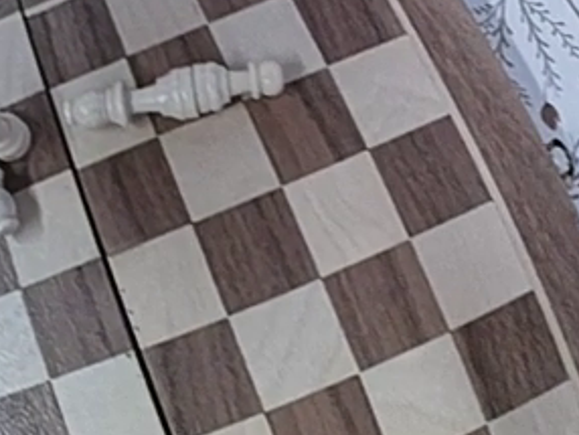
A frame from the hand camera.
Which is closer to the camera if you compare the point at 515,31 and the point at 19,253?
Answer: The point at 19,253
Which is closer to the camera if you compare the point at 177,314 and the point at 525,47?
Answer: The point at 177,314
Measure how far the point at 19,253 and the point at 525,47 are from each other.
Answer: ~19.6cm
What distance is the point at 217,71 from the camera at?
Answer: ~20.4cm
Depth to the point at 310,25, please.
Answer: ~22.3cm
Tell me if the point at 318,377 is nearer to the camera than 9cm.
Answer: No
